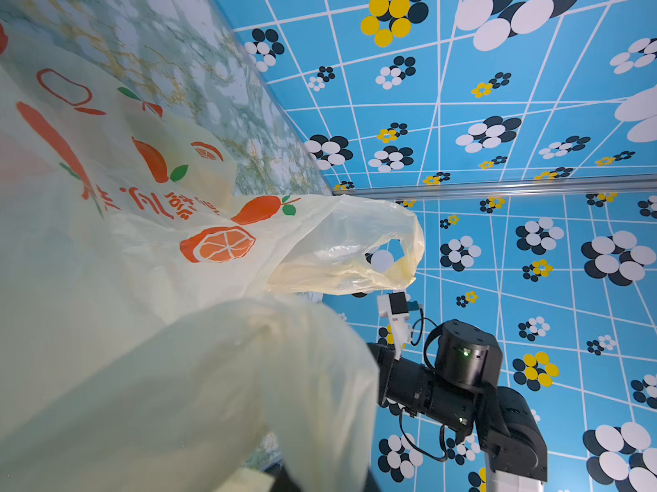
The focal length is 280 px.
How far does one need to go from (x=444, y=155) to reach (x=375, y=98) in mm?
277

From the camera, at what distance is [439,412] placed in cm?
37.3

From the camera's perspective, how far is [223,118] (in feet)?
1.476

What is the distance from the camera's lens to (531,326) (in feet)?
2.484

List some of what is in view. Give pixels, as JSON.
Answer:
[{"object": "pale-yellow plastic bag", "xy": [125, 255]}]

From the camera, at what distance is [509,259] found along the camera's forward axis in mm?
816

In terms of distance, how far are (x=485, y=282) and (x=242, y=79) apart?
2.613 feet

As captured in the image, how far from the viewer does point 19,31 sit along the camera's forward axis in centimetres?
21.2

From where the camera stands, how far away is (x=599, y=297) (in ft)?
2.380

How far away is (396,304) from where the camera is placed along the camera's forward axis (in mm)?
431

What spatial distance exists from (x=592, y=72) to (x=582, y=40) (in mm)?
84

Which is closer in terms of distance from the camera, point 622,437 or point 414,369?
point 414,369

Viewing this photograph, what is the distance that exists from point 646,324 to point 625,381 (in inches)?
5.41

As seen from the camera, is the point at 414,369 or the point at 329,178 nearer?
the point at 414,369

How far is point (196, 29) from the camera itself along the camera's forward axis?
0.390 metres

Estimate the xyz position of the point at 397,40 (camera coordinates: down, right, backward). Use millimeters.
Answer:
(-352, 125, -487)

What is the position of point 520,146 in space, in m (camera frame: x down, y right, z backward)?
(-0.239, 0.490, -0.703)

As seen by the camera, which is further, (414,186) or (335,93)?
(414,186)
